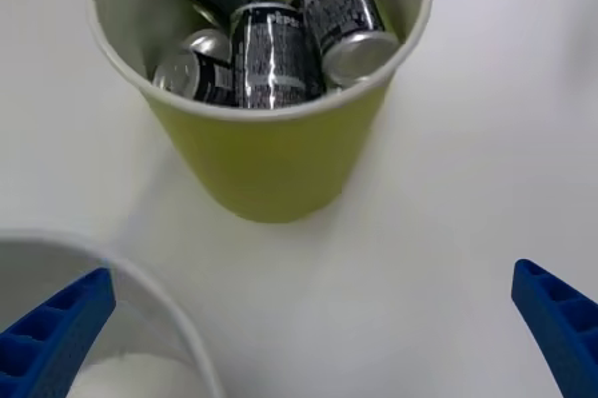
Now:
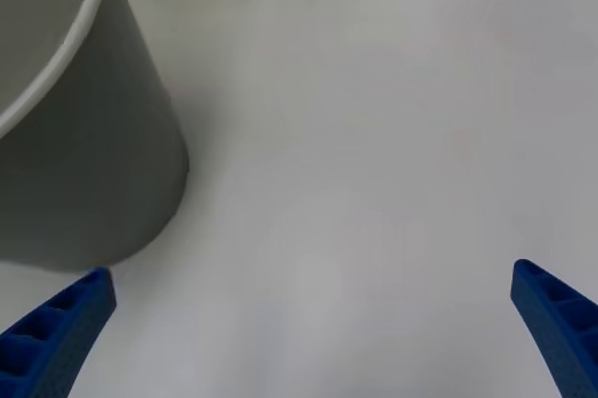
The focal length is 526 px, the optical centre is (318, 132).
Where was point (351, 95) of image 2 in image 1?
out of view
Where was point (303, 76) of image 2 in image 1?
[366, 377]
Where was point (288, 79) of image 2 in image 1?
[350, 378]
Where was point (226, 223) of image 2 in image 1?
out of view
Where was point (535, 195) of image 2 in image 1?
out of view
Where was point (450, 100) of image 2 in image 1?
out of view
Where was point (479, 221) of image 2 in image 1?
out of view
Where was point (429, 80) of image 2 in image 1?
out of view
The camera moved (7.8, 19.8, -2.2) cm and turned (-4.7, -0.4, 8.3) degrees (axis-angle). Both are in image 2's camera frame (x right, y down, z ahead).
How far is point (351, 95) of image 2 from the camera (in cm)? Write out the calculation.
Match in image 1: out of view, so can't triangulate
Estimated depth ≈ 43.6 cm
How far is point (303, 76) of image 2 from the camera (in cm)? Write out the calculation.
Match in image 1: (366, 377)
Lens distortion: small
Without the rotation = (366, 377) rotated by (4.7, 0.4, -8.3) degrees = (399, 317)
Shift in y = 317 - 76 = 241 px
Pixels from centre = 317 - 132 = 185 px
Depth = (focal length × move down - pixels from centre × move ahead) / shift = (526 × 19.8 - 185 × (-2.2)) / 241 = (10414.8 - (-407)) / 241 = 10821.8 / 241 = 44.9 cm
